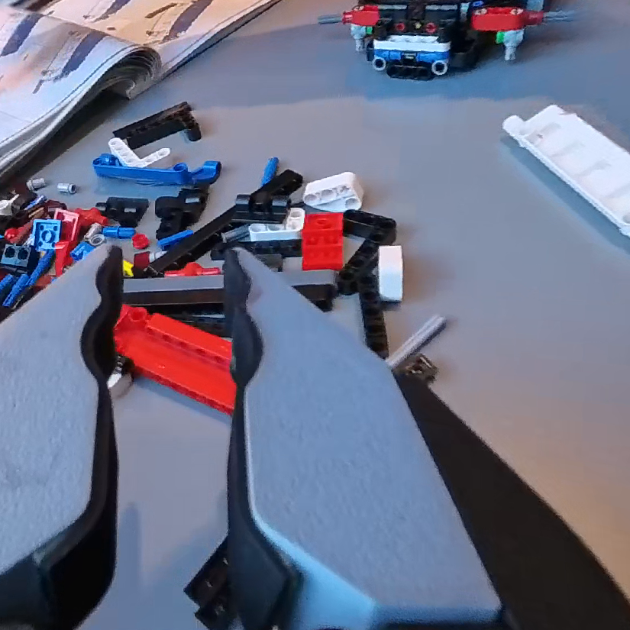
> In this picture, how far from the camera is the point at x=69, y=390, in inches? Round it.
That's 3 in.
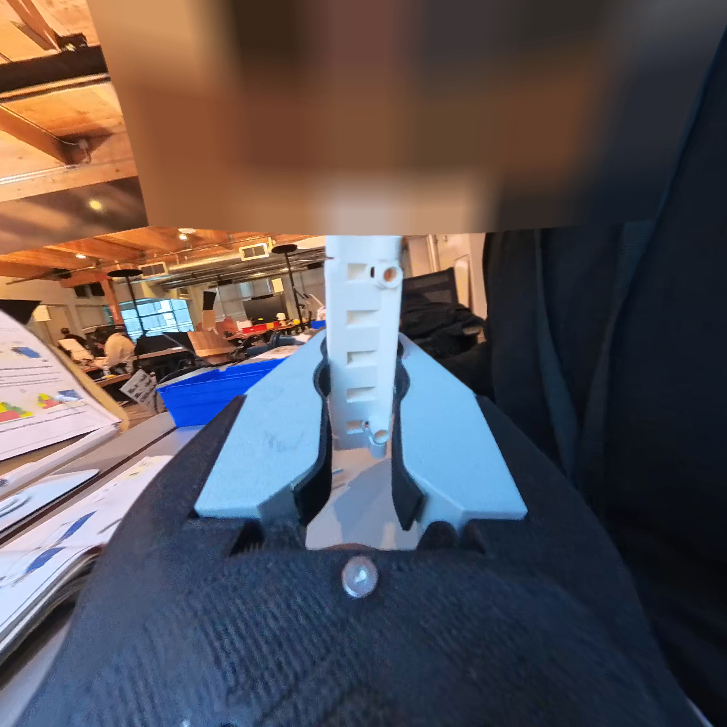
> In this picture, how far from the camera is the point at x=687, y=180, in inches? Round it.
That's 5 in.
